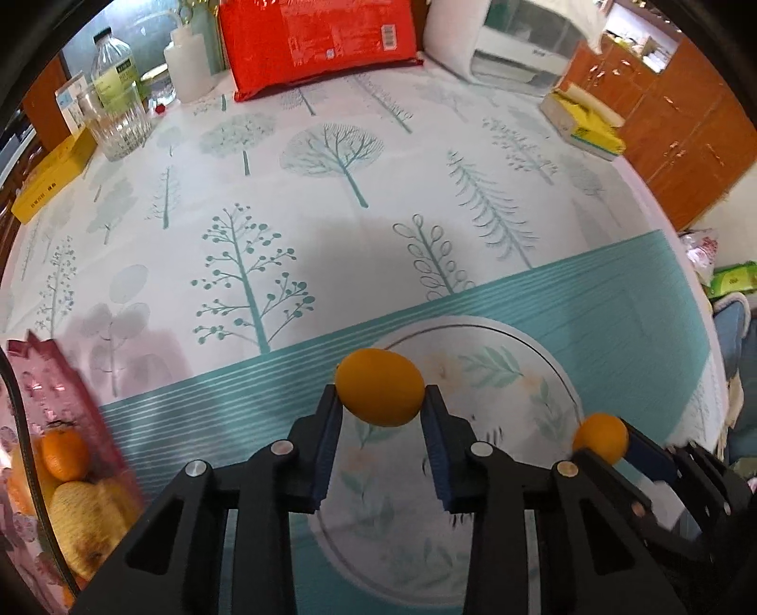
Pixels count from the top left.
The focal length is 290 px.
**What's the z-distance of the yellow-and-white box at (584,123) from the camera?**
27.5 cm.

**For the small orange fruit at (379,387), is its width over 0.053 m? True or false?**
False.

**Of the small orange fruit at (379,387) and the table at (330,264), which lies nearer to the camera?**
The small orange fruit.

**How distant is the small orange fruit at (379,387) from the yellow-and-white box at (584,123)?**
47.9 cm.

